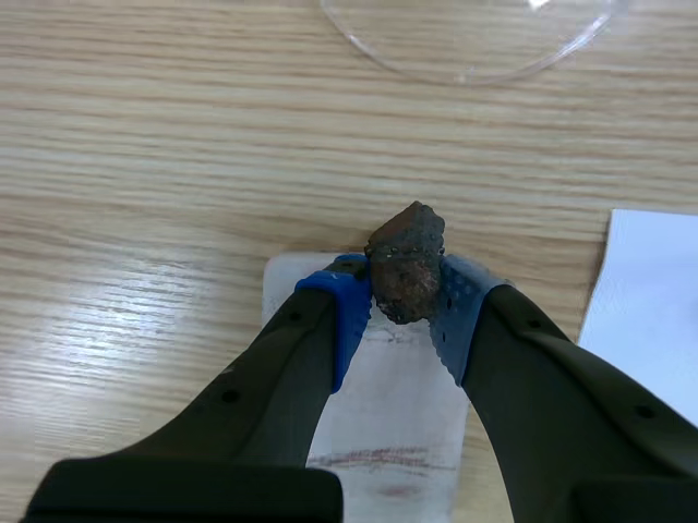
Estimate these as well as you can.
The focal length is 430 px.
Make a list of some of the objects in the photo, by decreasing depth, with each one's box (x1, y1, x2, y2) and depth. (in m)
1. white paper: [263, 254, 468, 523], 0.133 m
2. white paper: [579, 210, 698, 426], 0.125 m
3. clear glass dish: [321, 0, 627, 84], 0.109 m

